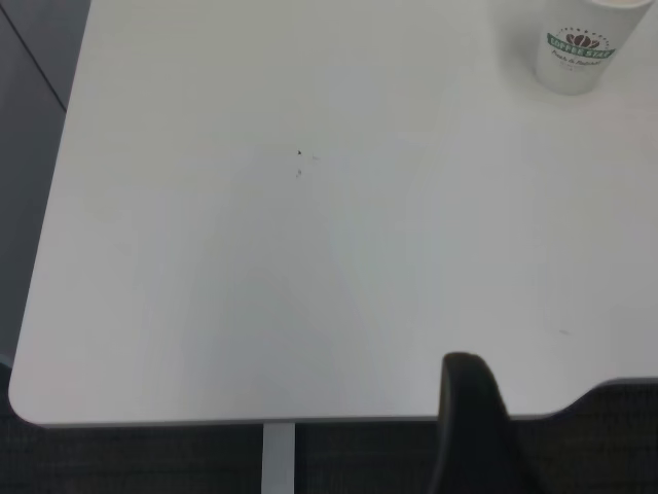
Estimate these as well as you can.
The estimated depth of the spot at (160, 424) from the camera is 484 mm.
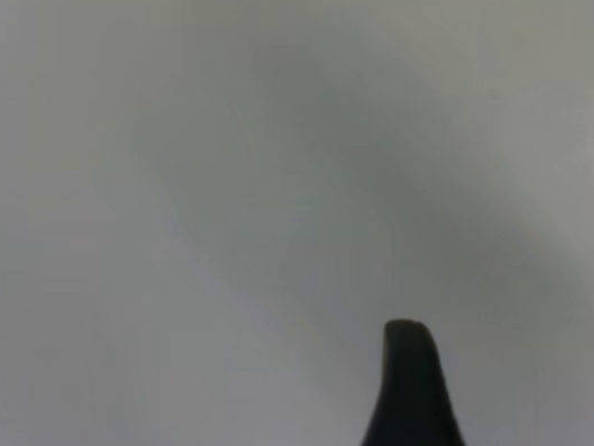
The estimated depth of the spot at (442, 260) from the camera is 359 mm.
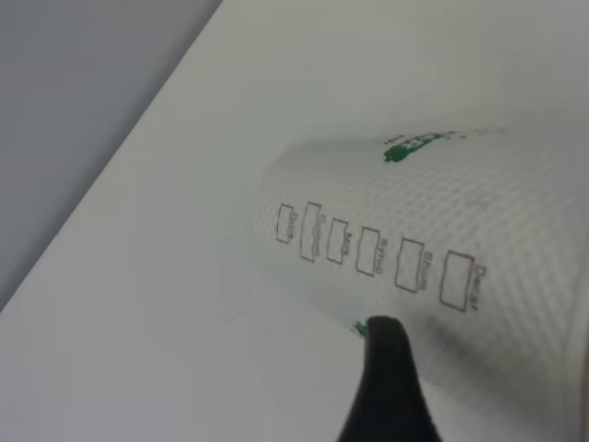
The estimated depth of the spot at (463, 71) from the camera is 225 mm.
